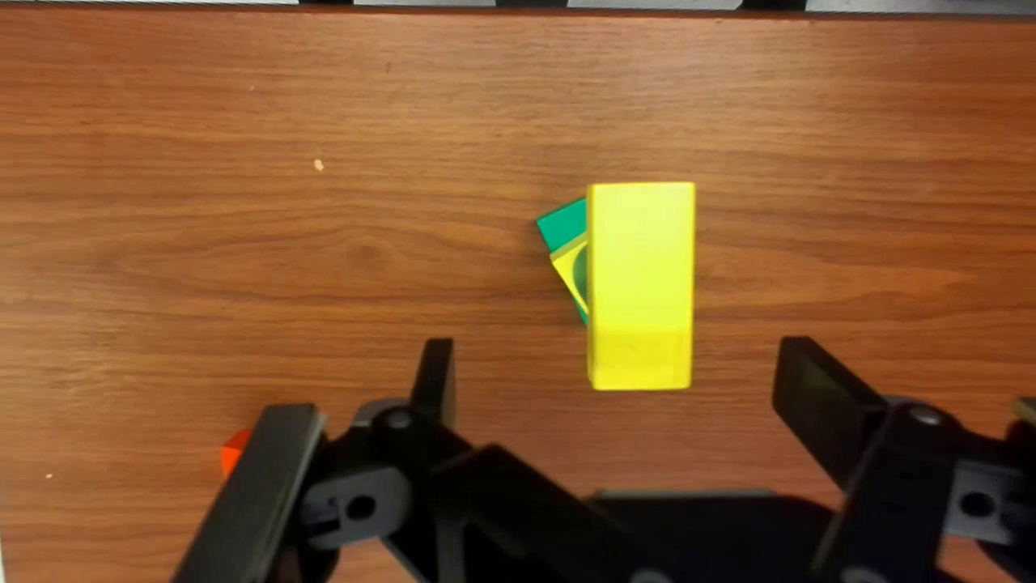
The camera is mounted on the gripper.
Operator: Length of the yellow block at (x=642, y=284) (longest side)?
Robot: 6.2cm
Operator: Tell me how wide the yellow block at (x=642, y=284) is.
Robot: 3.1cm
